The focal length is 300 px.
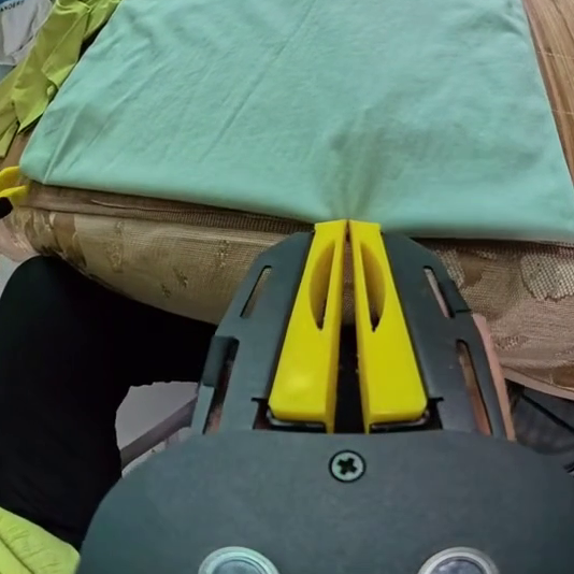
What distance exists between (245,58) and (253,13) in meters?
0.09

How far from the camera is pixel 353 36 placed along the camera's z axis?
0.20m

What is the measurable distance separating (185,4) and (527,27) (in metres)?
0.43

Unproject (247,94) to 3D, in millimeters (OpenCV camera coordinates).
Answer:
(-40, -160, 223)

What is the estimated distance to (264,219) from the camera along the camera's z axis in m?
0.21

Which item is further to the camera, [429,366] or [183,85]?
[183,85]

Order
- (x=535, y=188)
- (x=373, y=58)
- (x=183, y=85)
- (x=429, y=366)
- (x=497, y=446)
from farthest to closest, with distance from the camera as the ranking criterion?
(x=183, y=85), (x=373, y=58), (x=535, y=188), (x=429, y=366), (x=497, y=446)

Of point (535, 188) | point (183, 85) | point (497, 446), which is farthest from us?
point (183, 85)

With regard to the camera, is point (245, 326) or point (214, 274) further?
point (214, 274)

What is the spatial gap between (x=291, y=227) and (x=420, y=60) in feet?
0.55

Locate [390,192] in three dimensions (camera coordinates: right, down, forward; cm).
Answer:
(6.3, -5.7, 17.0)

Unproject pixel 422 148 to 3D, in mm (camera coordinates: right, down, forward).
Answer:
(86, -88, 165)

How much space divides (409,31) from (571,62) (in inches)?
6.09

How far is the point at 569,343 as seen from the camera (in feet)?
0.51

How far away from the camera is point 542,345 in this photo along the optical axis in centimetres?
17.0

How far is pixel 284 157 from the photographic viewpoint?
7.89 inches

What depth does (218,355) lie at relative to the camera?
0.08m

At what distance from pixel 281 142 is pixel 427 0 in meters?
0.21

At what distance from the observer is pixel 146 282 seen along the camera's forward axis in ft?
0.94

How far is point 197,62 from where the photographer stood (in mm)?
254

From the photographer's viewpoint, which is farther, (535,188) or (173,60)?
(173,60)

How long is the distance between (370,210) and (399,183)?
0.03 meters

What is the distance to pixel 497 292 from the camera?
158 millimetres
